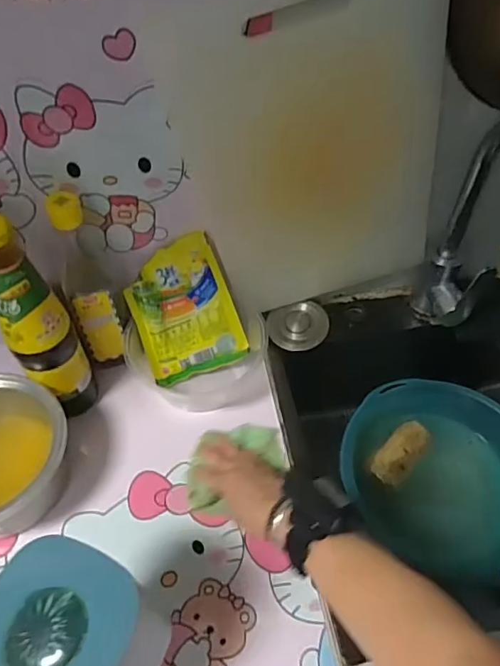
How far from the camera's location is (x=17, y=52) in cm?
43.4

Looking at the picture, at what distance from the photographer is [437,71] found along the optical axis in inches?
18.71

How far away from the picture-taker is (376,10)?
0.440 meters

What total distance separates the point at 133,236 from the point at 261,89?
0.213 metres

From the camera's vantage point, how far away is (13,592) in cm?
35.0

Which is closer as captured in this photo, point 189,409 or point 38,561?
point 38,561

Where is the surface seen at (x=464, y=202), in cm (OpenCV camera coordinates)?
(24.3, -14.7, 58.4)

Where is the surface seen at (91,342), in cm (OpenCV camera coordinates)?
(-19.1, 1.2, 63.3)

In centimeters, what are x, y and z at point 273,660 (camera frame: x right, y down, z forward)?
(2.2, 30.4, 47.2)

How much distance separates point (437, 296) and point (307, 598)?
399 millimetres

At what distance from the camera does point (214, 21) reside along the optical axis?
0.439 metres

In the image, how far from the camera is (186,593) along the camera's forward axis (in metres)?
0.506

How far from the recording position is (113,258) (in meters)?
0.598

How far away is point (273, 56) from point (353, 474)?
49.0 centimetres

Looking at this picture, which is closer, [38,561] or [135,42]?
[38,561]

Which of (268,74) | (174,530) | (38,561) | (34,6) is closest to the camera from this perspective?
(38,561)

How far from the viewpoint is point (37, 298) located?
1.642ft

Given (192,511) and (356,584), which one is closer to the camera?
(356,584)

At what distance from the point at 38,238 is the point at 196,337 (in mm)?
209

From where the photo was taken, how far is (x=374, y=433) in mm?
740

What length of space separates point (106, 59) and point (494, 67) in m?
0.350

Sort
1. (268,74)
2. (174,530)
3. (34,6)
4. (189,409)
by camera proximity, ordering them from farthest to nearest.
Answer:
(189,409)
(174,530)
(268,74)
(34,6)

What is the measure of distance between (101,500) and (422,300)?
483 mm
